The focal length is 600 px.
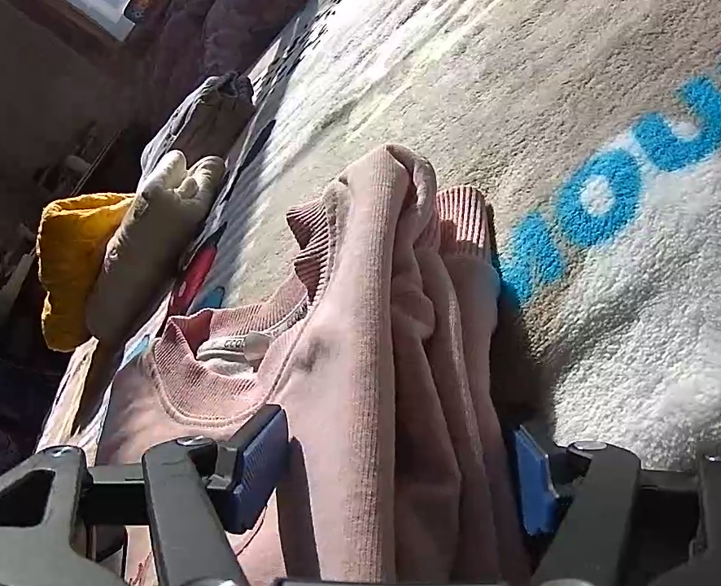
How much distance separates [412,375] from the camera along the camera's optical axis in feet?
0.419

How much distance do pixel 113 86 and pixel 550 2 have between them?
2.035 m

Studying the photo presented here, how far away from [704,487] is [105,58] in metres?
2.200

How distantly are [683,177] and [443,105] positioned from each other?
6.31 inches

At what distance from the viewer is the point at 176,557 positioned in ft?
0.218

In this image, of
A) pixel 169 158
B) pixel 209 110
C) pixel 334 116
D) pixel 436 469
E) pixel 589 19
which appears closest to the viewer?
pixel 436 469

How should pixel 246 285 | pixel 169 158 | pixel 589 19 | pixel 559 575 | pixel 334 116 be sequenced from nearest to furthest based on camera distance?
pixel 559 575
pixel 589 19
pixel 246 285
pixel 334 116
pixel 169 158

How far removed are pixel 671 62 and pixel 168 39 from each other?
1764 millimetres

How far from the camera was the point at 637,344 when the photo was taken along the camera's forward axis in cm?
12.2

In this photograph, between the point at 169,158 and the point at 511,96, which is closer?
the point at 511,96

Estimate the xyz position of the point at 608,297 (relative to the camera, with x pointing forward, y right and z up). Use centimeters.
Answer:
(13.5, 5.8, -0.1)

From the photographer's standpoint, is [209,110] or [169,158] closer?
[169,158]

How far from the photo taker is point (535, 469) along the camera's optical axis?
96 millimetres

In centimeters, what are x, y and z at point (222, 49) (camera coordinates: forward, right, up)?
(146.5, -36.3, 63.0)

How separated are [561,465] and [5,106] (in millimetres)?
2462

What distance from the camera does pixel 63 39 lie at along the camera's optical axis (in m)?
1.825

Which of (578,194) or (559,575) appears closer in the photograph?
(559,575)

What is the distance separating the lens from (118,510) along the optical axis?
8.8cm

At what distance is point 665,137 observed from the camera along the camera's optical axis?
0.143 metres

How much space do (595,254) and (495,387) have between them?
42 millimetres

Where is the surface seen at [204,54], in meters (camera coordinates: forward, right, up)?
(1.528, -0.429, 0.645)

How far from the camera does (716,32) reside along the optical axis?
0.142m

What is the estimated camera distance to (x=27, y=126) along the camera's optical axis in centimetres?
203.2
